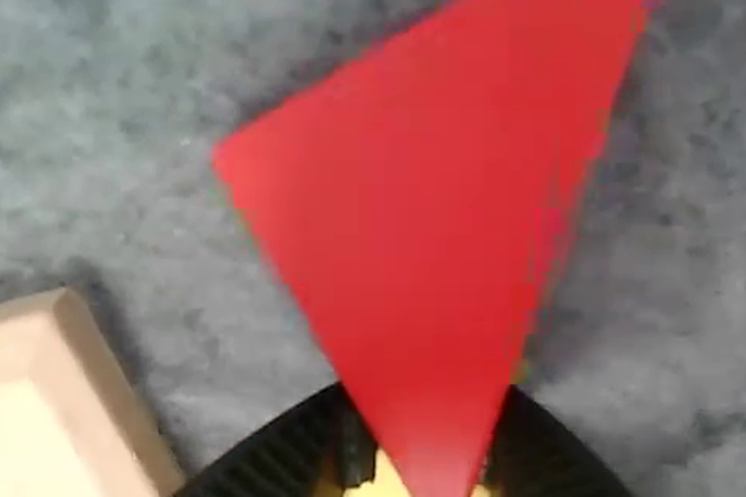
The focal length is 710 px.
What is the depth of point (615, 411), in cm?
12.9
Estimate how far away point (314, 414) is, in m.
0.111
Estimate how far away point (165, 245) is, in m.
0.121
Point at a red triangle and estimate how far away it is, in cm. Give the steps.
Position in the image: (403, 190)
Endpoints: (264, 116), (555, 224)
Size in pixels = √((555 − 264)² + (224 − 116)²) = 310 px
Physical size ≈ 4.5 cm
Distance from the camera = focal length × physical size ÷ size in pixels = 710 × 4.5 ÷ 310 = 10.3 cm
